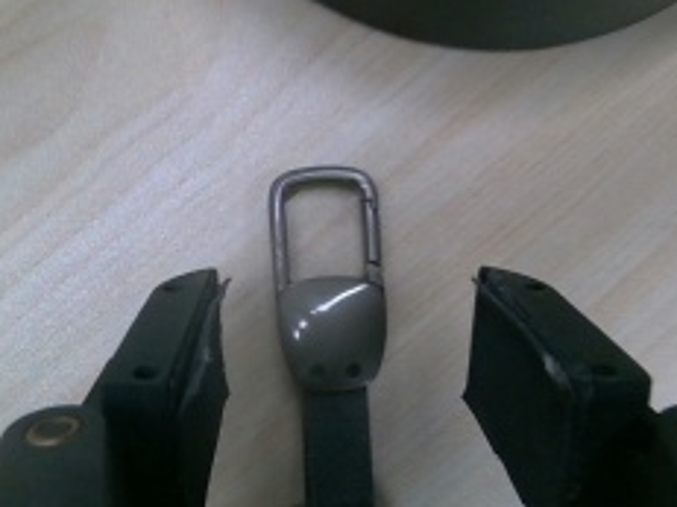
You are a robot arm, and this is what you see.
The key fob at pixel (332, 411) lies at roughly 11.7 cm from the camera.
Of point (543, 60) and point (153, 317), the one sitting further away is point (543, 60).
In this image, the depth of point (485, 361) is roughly 9.5 cm.
